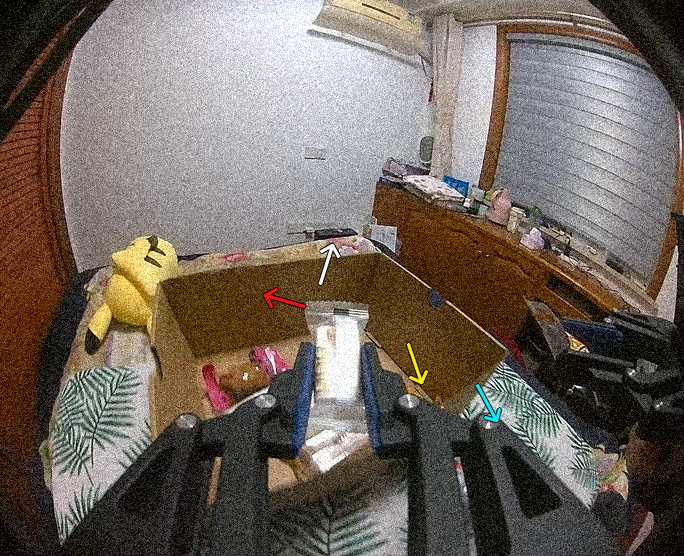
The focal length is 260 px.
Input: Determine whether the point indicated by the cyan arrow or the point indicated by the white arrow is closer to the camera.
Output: the point indicated by the cyan arrow
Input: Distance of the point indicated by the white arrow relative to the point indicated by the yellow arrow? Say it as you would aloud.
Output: forty-two inches
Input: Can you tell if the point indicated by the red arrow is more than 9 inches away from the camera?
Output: yep
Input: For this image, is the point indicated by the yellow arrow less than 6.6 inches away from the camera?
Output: nope
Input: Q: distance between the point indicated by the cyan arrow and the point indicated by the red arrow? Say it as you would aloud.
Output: twelve inches
